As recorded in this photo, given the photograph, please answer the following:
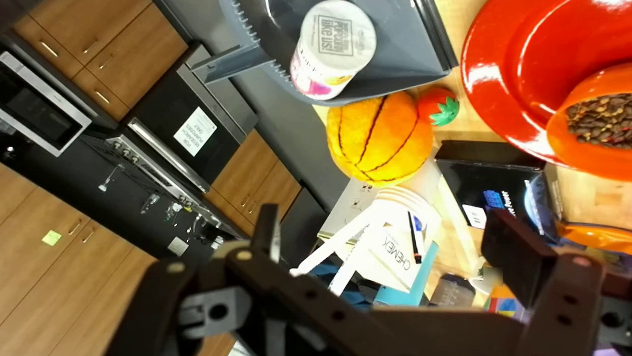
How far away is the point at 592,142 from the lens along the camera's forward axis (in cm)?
37.4

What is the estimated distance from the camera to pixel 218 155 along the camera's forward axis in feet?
7.978

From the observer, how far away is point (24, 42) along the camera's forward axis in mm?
1672

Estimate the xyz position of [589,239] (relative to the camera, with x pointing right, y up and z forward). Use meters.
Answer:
(0.378, -0.085, 0.520)

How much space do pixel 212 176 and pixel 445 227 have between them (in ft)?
6.340

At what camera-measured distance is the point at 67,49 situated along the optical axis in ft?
5.857

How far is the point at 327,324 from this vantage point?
8.2cm

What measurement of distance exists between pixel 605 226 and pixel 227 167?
2.257m

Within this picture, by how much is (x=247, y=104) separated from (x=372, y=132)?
7.095ft

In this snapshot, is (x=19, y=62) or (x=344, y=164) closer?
(x=344, y=164)

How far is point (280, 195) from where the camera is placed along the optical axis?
2910mm

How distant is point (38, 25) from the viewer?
1.693m

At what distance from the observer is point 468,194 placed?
53.2 centimetres

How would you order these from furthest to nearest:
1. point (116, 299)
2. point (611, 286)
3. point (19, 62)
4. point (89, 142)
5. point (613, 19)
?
point (116, 299) → point (89, 142) → point (19, 62) → point (613, 19) → point (611, 286)

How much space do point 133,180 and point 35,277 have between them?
2.398 feet

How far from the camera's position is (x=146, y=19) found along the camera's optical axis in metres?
1.999

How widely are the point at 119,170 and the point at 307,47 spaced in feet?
7.506

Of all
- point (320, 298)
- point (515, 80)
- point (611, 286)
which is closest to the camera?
point (320, 298)

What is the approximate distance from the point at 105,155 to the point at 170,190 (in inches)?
16.41

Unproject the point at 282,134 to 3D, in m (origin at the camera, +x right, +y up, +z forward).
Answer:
(-0.232, 0.305, 2.593)

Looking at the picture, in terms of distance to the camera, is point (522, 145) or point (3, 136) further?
point (3, 136)

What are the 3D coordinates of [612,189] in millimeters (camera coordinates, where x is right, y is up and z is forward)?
(345, -14, 437)

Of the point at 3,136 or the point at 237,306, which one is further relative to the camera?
the point at 3,136
